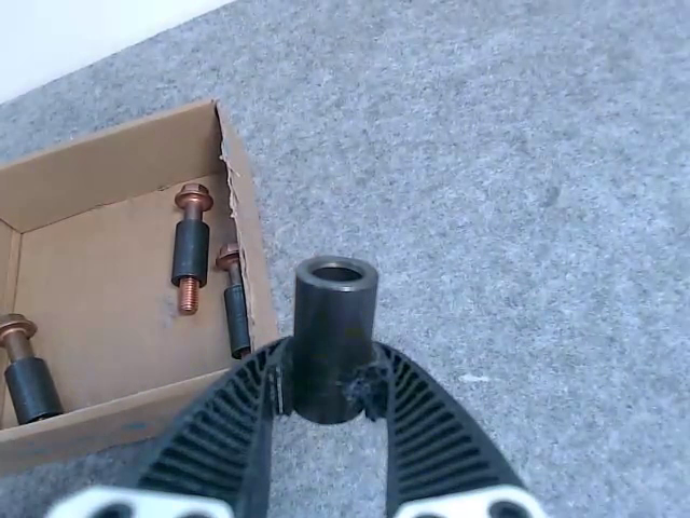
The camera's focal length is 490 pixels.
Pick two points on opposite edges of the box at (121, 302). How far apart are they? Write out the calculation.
Actual span ~ 15.8 cm
Opposite edges: (91, 136), (146, 437)
Span in pixels = sqrt((146 - 91)**2 + (437 - 136)**2) = 306 px
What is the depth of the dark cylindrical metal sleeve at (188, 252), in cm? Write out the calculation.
Actual span ~ 1.7 cm
Opposite edges: (174, 252), (207, 254)
Span in pixels = sqrt((207 - 174)**2 + (254 - 252)**2) = 33 px
Distance = focal length * actual span / span in pixels = 490 * 1.7 / 33 = 25.2 cm
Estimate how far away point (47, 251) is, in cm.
29.3
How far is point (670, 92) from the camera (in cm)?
26.8
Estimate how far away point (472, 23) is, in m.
0.32
